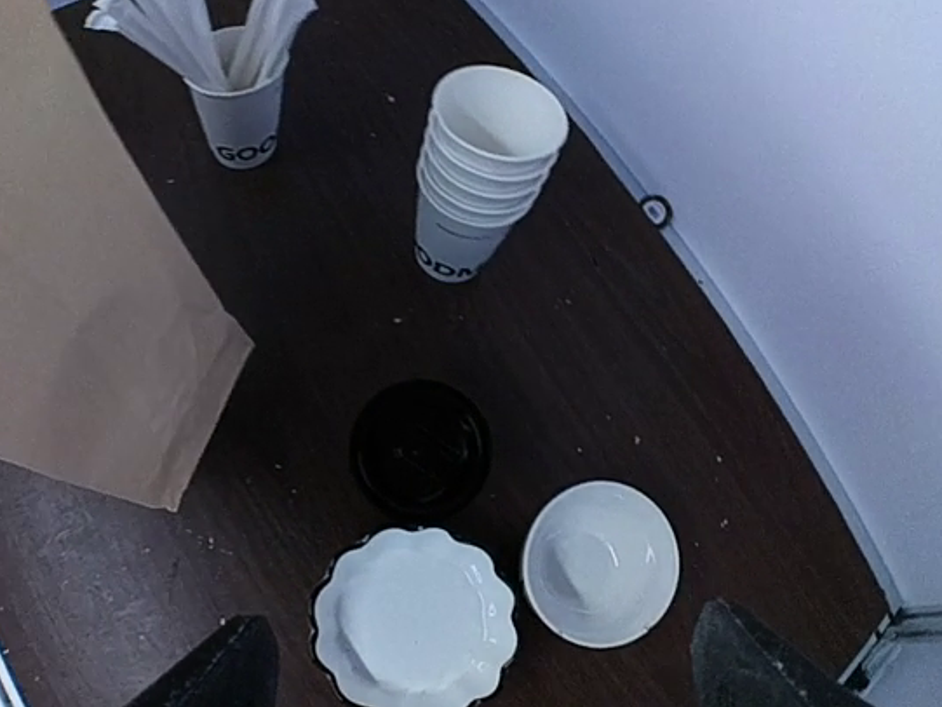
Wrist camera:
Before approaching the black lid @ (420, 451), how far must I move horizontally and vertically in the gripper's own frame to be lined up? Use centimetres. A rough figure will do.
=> Move the gripper 4 centimetres left and 13 centimetres down.
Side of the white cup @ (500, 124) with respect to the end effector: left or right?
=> I'm going with right.
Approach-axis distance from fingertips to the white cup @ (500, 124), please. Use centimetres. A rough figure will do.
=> It's 36 centimetres.
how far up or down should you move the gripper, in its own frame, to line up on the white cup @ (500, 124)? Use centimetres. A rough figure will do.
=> In the end effector's frame, the vertical correction needed to align with the white cup @ (500, 124) is 6 centimetres up.
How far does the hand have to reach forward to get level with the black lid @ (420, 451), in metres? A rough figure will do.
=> The black lid @ (420, 451): 0.25 metres.
